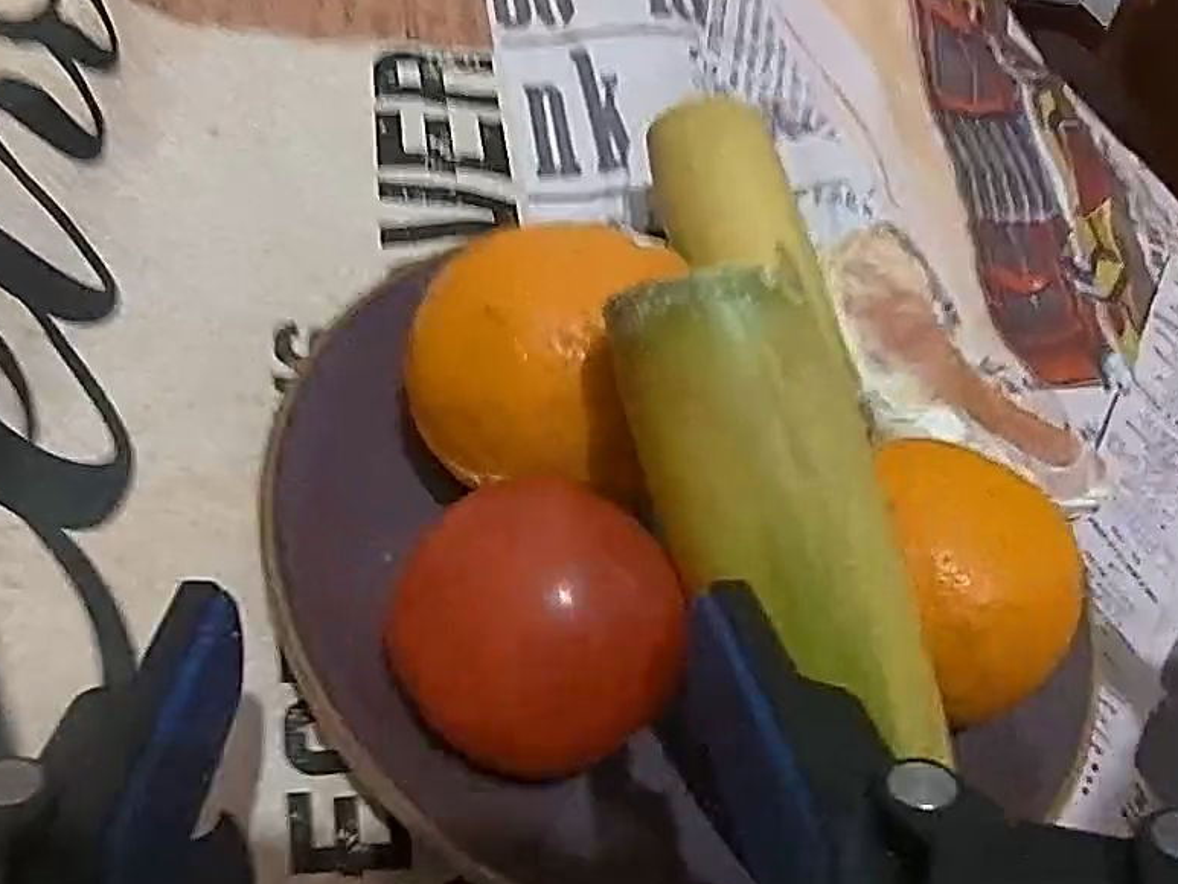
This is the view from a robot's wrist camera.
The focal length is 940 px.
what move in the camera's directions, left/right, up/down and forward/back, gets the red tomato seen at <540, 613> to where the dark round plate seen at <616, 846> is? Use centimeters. 1.4 centimetres right, 4.4 centimetres down, 0.6 centimetres forward.
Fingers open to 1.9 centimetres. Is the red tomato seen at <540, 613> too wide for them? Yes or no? Yes.
